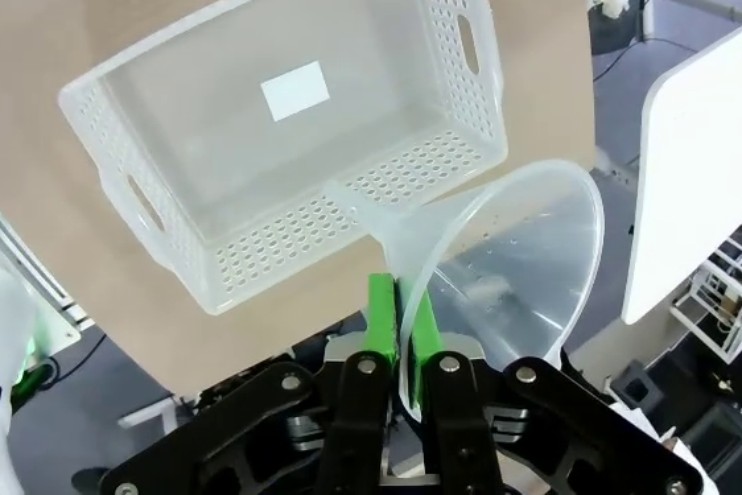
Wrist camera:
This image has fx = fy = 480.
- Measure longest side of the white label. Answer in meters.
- 0.049 meters
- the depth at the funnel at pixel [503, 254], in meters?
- 0.182 meters
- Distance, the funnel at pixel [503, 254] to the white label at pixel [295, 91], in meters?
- 0.254 meters
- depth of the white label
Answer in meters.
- 0.381 meters
